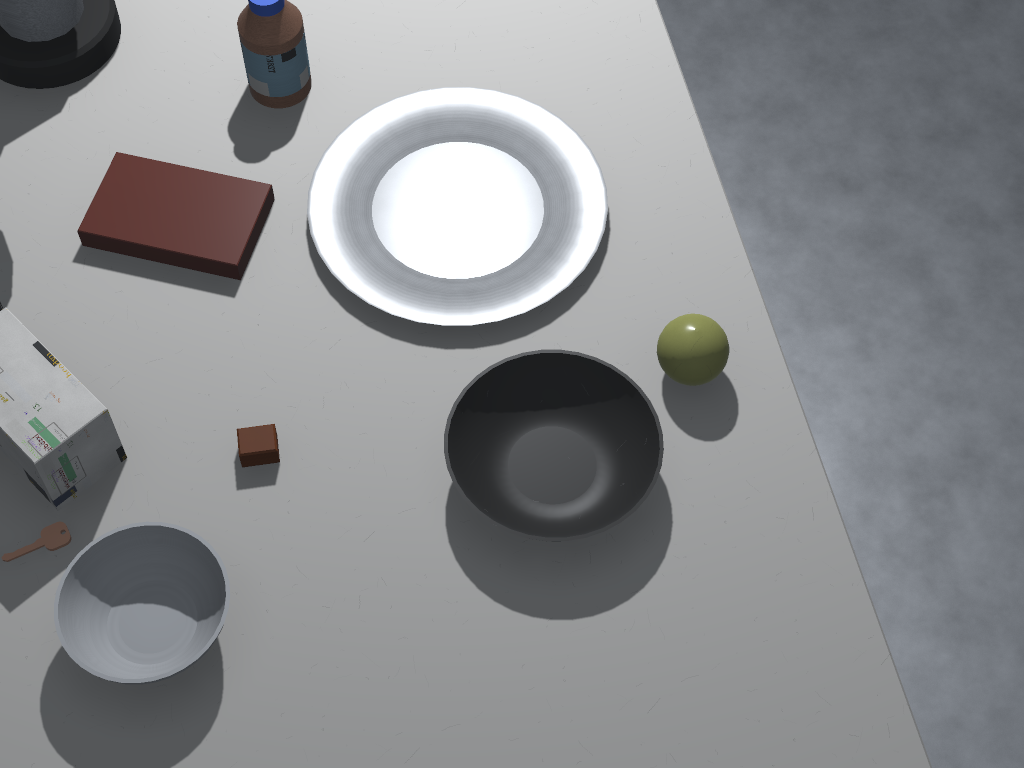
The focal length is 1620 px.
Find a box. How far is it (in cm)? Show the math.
Position in the image: (177, 215)
Edges: (94, 196), (260, 233)
Size in the image = √((260 - 94)² + (233 - 196)²) = 170 px
True size ≈ 14.5 cm
Distance from the camera = focal length × true size / size in the image = 1620 × 14.5 / 170 = 138.2 cm
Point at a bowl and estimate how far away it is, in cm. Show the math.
Position in the image: (553, 445)
Edges: (444, 445), (663, 445)
Size in the image = 663 - 444 = 219 px
True size ≈ 16.5 cm
Distance from the camera = focal length × true size / size in the image = 1620 × 16.5 / 219 = 122.1 cm
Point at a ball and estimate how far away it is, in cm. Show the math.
Position in the image: (693, 349)
Edges: (657, 350), (728, 350)
Size in the image = 728 - 657 = 71 px
True size ≈ 5.5 cm
Distance from the camera = focal length × true size / size in the image = 1620 × 5.5 / 71 = 125.5 cm
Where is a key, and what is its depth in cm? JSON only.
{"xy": [47, 540], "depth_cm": 120.8}
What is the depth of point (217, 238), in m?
1.33
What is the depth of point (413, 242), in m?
1.35
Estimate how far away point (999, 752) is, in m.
1.78
